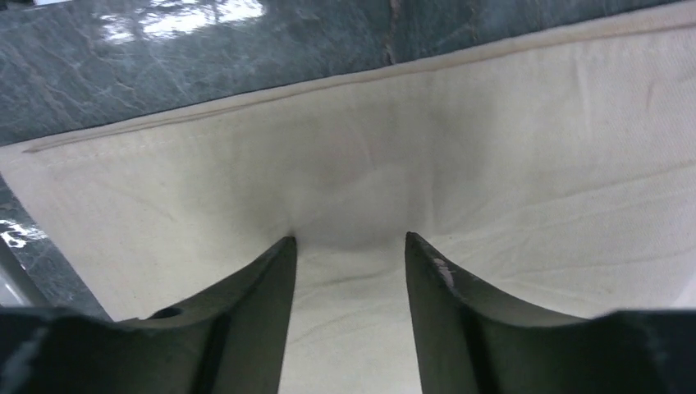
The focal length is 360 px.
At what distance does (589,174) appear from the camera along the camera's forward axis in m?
0.153

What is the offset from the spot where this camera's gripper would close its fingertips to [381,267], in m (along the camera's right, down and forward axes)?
(0.015, 0.013, 0.015)

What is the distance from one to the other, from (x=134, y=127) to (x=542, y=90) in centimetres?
15.1

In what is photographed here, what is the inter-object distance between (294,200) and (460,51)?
3.28 inches

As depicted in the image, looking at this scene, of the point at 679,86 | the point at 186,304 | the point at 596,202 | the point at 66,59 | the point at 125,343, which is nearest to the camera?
the point at 125,343

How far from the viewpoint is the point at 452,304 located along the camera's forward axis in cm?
7.8

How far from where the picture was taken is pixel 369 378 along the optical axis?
19.9 centimetres

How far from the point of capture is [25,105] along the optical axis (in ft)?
0.381

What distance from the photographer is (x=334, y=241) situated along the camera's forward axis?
0.155 meters

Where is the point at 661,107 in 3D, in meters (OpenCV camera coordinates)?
(0.124, -0.036, 0.141)

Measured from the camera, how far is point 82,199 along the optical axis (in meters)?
0.133

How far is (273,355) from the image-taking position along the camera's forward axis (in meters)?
0.103

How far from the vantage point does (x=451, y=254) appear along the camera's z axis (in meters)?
0.165

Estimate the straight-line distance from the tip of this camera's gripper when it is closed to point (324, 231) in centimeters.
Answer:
1.2

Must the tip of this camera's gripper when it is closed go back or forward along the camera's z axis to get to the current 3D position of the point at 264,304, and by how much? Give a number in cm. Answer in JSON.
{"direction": "back", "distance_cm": 5.6}

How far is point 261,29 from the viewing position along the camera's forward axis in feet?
0.376

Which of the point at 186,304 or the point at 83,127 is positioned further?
the point at 83,127

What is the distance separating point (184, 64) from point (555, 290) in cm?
19.7

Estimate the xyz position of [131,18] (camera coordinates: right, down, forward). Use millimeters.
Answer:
(-69, -56, 109)

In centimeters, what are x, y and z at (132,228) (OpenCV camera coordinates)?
(-8.9, 1.2, 14.1)

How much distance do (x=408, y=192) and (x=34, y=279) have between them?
15.9 cm

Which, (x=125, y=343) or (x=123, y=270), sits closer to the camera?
(x=125, y=343)

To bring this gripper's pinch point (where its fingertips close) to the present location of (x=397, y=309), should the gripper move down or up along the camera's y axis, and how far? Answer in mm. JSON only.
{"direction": "down", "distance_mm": 37}

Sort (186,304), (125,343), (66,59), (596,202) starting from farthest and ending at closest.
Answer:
(596,202)
(66,59)
(186,304)
(125,343)

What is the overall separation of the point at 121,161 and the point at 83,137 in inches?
0.54

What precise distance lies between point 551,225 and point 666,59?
0.077 meters

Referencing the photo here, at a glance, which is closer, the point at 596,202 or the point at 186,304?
the point at 186,304
